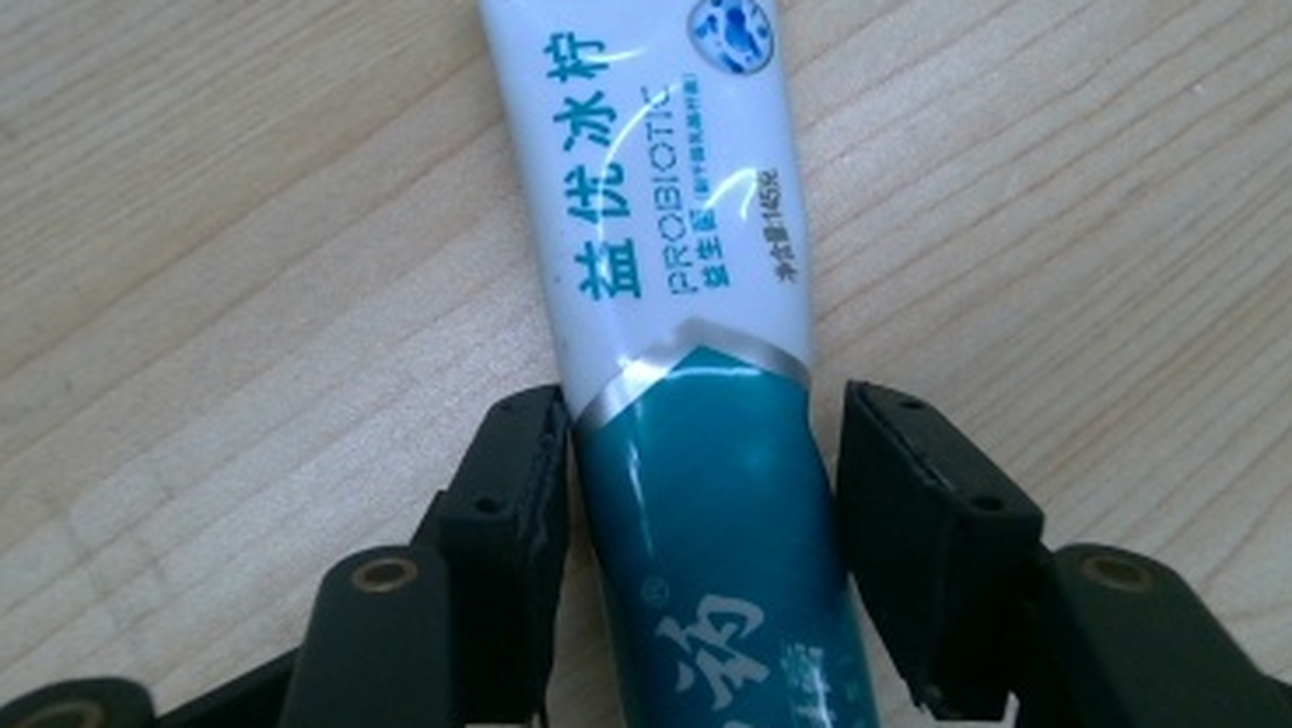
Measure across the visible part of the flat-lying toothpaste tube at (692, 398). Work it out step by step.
Real size ≈ 2.8 cm
Opposite edges: (575, 416), (808, 382)
Apparent size = √((808 - 575)² + (416 - 382)²) = 235 px
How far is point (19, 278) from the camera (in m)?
0.119
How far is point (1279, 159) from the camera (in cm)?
11.6
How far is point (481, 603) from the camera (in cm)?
7.1
